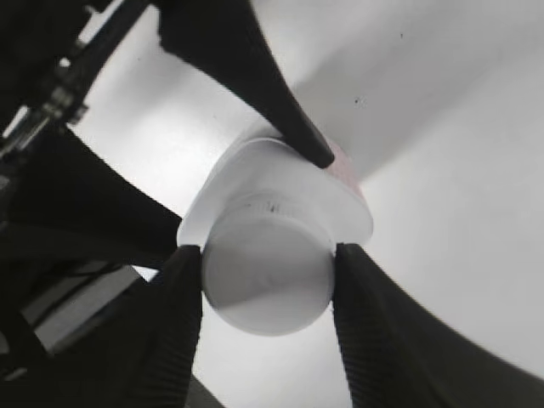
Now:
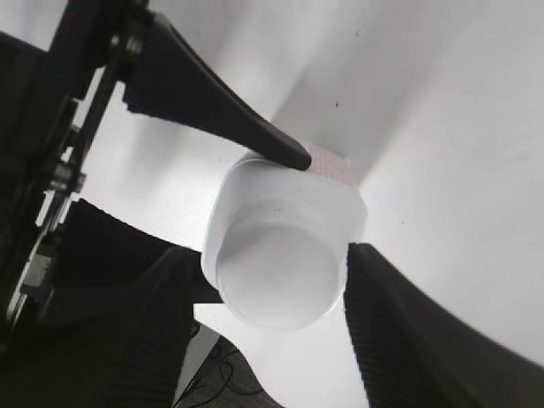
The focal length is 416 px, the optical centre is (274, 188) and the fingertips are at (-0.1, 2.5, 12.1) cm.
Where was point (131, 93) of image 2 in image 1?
[167, 27]
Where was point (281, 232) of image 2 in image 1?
[283, 229]
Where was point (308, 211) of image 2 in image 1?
[317, 213]
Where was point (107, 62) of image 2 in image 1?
out of view
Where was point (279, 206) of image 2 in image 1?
[287, 200]
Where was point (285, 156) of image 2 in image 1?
[306, 149]
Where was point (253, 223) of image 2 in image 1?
[255, 212]
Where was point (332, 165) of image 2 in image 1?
[346, 167]
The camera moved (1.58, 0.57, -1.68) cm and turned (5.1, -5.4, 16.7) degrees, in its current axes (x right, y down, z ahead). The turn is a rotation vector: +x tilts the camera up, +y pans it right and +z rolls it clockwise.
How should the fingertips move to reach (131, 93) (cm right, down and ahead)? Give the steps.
Match in image 1: (167, 27)
Lens distortion: small
With the camera's turn undone = (167, 27) rotated by (-5.1, 5.4, -16.7) degrees = (175, 101)
Shift in x = 175 - 131 = 44 px
Pixels from centre = 175 - 274 = -99 px
Depth = (focal length * move right - pixels from centre * move ahead) / shift = (416 * 1.58 - (-99) * (-1.68)) / 44 = (657.28 - 166.32) / 44 = 490.96 / 44 = 11.2 cm
Right of the camera = (x - centre x) * depth / focal length = (131 - 274) * 11.2 / 416 = -3.8 cm
Down from the camera = (y - centre y) * depth / focal length = (93 - 188) * 11.2 / 416 = -2.6 cm
Offset = (right, down, depth) - fingertips = (-3.8, -2.6, 11.2) - (-0.1, 2.5, 12.1) = (-3.7, -5.1, -0.9) cm
Would the fingertips close on that exact spot? no
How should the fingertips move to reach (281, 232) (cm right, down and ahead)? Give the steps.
Match in image 1: (283, 229)
Lens distortion: small
With the camera's turn undone = (283, 229) rotated by (-5.1, 5.4, -16.7) degrees = (339, 257)
Shift in x = 339 - 281 = 58 px
Pixels from centre = 339 - 274 = 65 px
Depth = (focal length * move right - pixels from centre * move ahead) / shift = (416 * 1.58 - 65 * (-1.68)) / 58 = (657.28 - (-109.2)) / 58 = 766.48 / 58 = 13.2 cm
Right of the camera = (x - centre x) * depth / focal length = (281 - 274) * 13.2 / 416 = 0.2 cm
Down from the camera = (y - centre y) * depth / focal length = (232 - 188) * 13.2 / 416 = 1.4 cm
Offset = (right, down, depth) - fingertips = (0.2, 1.4, 13.2) - (-0.1, 2.5, 12.1) = (0.3, -1.1, 1.1) cm
Would the fingertips close on that exact spot? maybe
